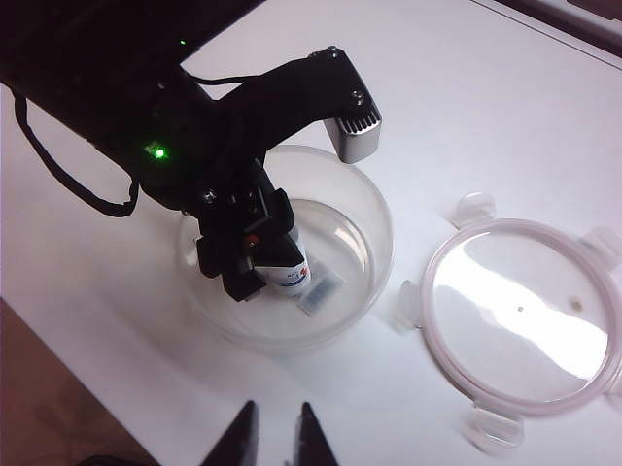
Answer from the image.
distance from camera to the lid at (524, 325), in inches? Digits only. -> 13.6
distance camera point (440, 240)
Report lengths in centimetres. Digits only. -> 38.1
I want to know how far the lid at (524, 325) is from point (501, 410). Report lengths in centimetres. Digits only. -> 6.7
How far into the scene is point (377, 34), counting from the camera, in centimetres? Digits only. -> 48.7
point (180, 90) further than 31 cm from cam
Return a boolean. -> False
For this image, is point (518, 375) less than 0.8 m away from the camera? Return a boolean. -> True
